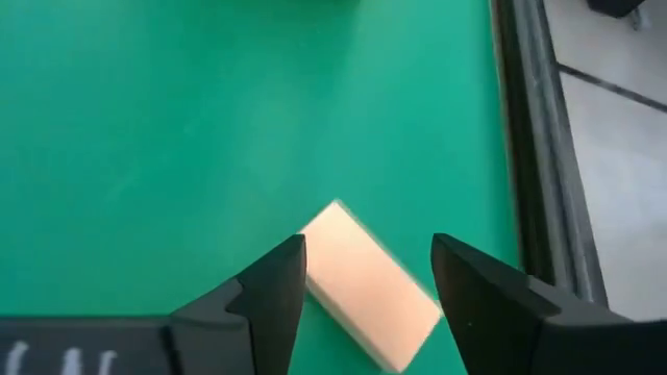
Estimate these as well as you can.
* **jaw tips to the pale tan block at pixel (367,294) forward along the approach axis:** 14 millimeters.
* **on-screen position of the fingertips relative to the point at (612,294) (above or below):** Above.
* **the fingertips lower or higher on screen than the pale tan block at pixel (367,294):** Higher.
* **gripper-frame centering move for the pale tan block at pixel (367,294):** Right: 2 millimeters; down: 29 millimeters.
